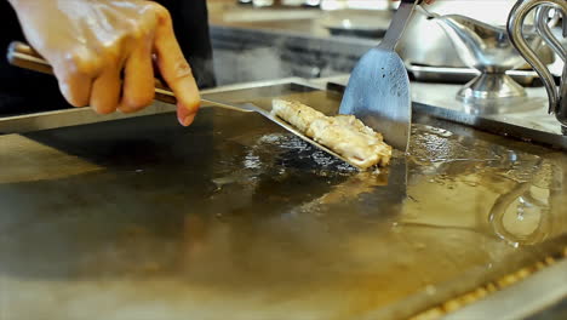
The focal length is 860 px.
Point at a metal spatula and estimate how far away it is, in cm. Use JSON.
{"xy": [162, 95], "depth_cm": 64.9}
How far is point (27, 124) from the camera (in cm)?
78.1
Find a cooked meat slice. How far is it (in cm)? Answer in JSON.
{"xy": [337, 133], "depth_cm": 68.5}
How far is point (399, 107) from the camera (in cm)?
72.5
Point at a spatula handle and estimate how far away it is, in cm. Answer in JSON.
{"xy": [45, 67], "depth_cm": 61.6}
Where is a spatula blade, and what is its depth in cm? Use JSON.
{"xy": [381, 96], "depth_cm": 74.9}
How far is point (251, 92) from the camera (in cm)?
93.6
